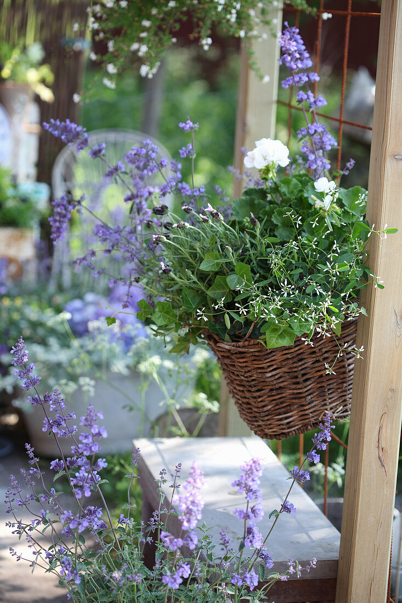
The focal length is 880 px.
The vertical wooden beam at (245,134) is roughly 10 centimeters across.
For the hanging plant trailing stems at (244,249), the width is 76 centimeters.
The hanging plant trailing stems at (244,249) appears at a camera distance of 177 centimeters.
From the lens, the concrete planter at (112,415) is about 329 centimeters away.
